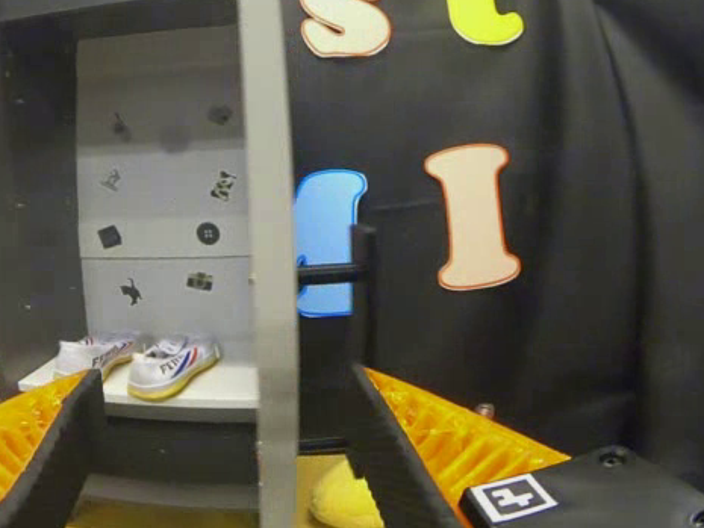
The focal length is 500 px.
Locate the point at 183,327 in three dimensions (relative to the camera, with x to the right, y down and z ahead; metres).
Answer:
(-0.277, 0.130, 0.804)

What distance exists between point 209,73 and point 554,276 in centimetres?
79.2

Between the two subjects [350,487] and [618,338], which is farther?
[618,338]

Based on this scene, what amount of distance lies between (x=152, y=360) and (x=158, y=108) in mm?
480

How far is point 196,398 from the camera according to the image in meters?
0.564

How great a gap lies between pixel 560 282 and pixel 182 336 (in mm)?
729

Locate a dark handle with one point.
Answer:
(339,274)

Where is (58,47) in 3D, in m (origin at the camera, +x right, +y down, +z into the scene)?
(-0.463, -0.392, 0.621)

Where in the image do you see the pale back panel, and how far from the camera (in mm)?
(162, 192), 765 mm

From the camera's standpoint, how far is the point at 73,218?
28.80 inches

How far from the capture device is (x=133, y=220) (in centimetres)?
76.5

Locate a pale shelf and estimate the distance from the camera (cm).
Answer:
[217,392], 59.1 cm

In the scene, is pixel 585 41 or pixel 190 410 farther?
pixel 585 41

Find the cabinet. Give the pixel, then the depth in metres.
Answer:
(34, 192), 0.592 metres

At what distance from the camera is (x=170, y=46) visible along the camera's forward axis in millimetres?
727

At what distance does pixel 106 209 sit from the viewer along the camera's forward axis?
0.756 meters

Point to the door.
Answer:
(268,223)

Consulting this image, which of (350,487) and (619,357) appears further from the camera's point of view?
(619,357)

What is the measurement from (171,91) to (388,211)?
0.478 metres

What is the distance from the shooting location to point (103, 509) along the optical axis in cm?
67.3

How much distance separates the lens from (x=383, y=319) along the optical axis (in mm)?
975

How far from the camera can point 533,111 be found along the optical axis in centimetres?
96.8
